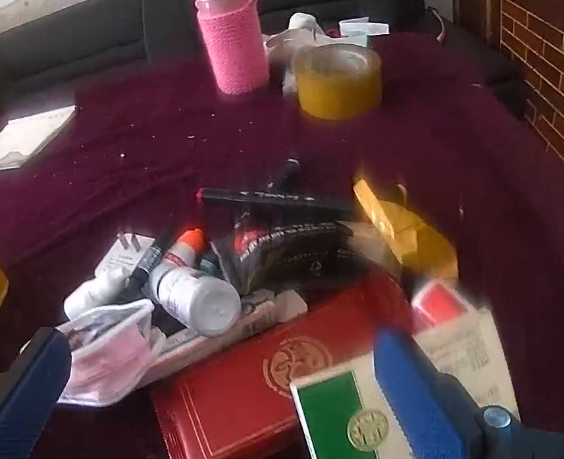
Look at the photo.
What's the distance to the spot at x=372, y=90 from the camera position?
Maybe 43.3 centimetres.
Let me know how far beyond the spot at x=96, y=286 the spot at x=512, y=125 sits along the viewing direction.
About 11.7 centimetres.
Please tell me the depth of the spot at x=41, y=347 as seen from the camera.
Approximately 8.8 centimetres.
Between the spot at x=41, y=347 and the spot at x=81, y=85, what's the distance?
Close to 150.9 centimetres.
Which sits in front relative to the camera, the spot at x=137, y=232 or the spot at x=152, y=354?
the spot at x=152, y=354
How far is the spot at x=512, y=125 located from the spot at x=152, y=354?
Close to 40.9 centimetres.
